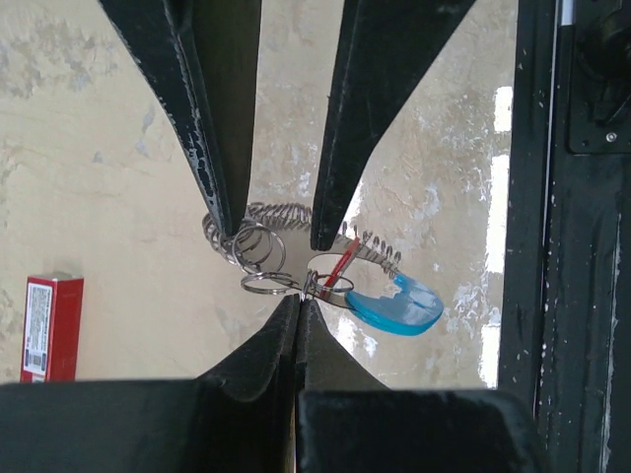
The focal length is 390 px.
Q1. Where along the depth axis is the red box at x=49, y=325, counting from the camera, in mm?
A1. 500 mm

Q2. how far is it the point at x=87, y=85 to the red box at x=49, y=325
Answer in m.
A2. 0.328 m

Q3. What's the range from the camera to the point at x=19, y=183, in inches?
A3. 21.8 in

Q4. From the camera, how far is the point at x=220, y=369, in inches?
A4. 3.2 in

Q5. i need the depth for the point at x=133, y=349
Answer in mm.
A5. 520 mm

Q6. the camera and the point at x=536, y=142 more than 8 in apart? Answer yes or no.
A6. yes

